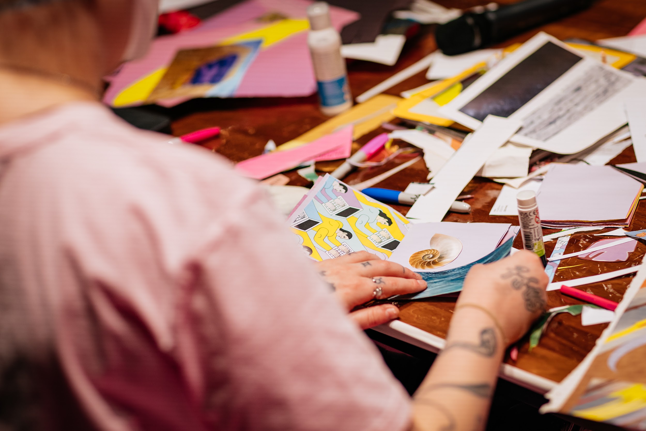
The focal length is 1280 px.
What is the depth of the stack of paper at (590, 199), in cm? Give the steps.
Opposite edges: (536, 194), (640, 194)
Real size ≈ 12.3 cm
Size in the image = 640 − 536 = 104 px
Distance from the camera = focal length × real size / size in the image = 1280 × 12.3 / 104 = 151.4 cm
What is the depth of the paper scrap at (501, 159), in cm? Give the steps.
Opposite edges: (477, 172), (528, 173)
Real size ≈ 6.3 cm
Size in the image = √((528 − 477)² + (173 − 172)²) = 51 px
Distance from the camera = focal length × real size / size in the image = 1280 × 6.3 / 51 = 158.1 cm
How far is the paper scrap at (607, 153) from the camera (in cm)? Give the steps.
Opposite edges: (591, 165), (629, 137)
Real size ≈ 5.9 cm
Size in the image = √((629 − 591)² + (165 − 137)²) = 47 px
Distance from the camera = focal length × real size / size in the image = 1280 × 5.9 / 47 = 160.7 cm
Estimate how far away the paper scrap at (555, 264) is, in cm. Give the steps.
Opposite edges: (568, 234), (549, 282)
Real size ≈ 5.8 cm
Size in the image = √((568 − 549)² + (282 − 234)²) = 52 px
Distance from the camera = focal length × real size / size in the image = 1280 × 5.8 / 52 = 142.8 cm
